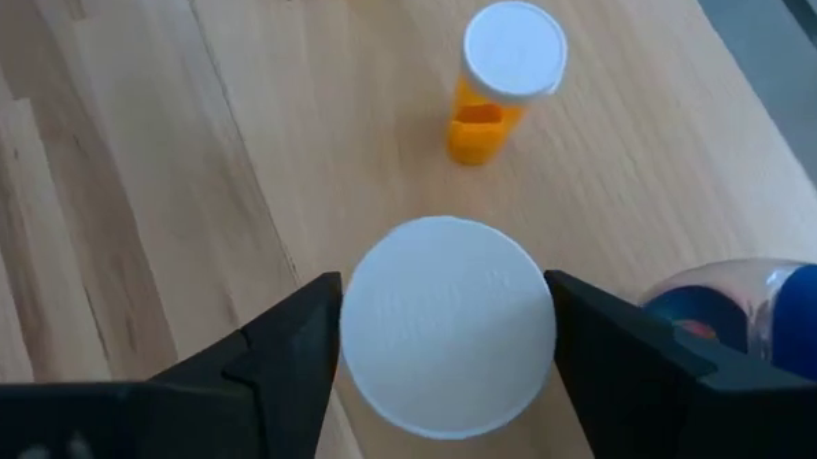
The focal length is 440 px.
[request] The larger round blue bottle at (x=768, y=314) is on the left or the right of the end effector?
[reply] Right.
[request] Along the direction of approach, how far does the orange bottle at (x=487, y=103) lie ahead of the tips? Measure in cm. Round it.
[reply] 3 cm.
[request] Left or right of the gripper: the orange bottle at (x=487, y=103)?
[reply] Right.
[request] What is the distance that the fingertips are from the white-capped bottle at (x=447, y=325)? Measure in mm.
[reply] 22 mm.
